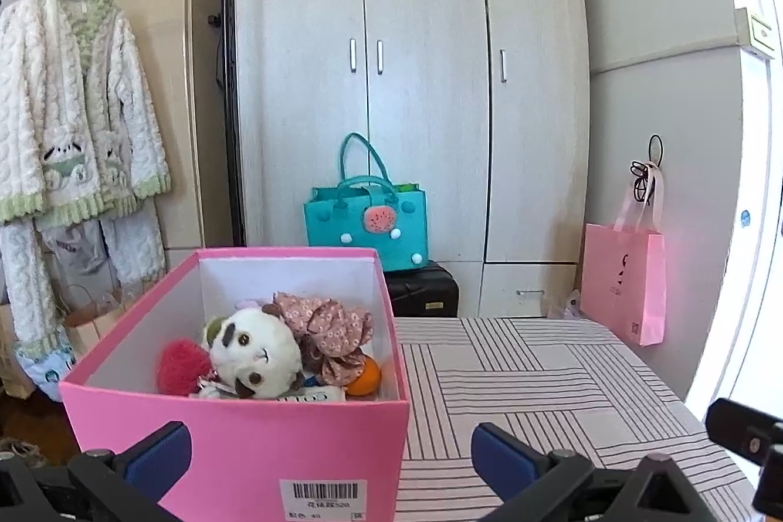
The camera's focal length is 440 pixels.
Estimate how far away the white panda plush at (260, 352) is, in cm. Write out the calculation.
True span ~ 6.9 cm
Opposite edges: (217, 374), (293, 337)
Apparent span = sqrt((293 - 217)**2 + (374 - 337)**2) = 85 px
Distance = focal length * true span / apparent span = 440 * 6.9 / 85 = 35.7 cm
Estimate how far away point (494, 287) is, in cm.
130.8
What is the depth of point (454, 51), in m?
1.010
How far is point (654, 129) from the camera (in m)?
0.789
